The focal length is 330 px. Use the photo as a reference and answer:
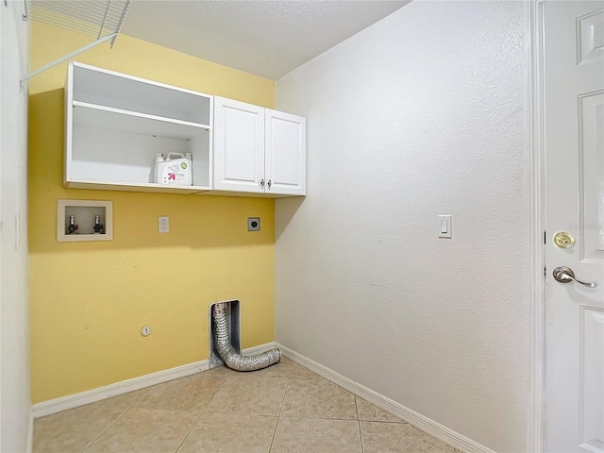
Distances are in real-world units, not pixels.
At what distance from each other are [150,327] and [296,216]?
4.70 feet

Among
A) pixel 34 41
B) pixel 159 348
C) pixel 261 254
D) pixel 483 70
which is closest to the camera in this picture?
pixel 483 70

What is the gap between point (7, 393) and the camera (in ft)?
3.02

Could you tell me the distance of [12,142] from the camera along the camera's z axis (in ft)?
3.62

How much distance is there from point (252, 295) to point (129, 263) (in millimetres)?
1062

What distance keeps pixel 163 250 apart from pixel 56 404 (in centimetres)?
114

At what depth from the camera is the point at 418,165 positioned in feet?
6.40

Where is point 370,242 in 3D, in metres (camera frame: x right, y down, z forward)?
(0.46, 0.11, 2.23)

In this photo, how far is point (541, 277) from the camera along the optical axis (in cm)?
149

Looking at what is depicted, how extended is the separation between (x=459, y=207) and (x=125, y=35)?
8.14ft

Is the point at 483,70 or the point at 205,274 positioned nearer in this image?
the point at 483,70

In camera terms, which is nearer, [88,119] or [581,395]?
[581,395]

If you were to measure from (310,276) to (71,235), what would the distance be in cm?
171

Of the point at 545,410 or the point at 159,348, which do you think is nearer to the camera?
the point at 545,410

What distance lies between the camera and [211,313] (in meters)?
2.77

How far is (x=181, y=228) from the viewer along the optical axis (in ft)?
8.48

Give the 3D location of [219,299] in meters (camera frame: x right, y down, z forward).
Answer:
(-0.70, 0.62, 2.78)

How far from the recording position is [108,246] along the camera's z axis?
2275 mm

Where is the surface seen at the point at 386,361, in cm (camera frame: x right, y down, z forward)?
(55, 88, 213)

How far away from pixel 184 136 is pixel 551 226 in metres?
2.34

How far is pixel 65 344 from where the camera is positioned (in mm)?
2117

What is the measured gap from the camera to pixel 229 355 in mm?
2676

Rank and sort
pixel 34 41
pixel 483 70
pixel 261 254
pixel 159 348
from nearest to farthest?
pixel 483 70, pixel 34 41, pixel 159 348, pixel 261 254
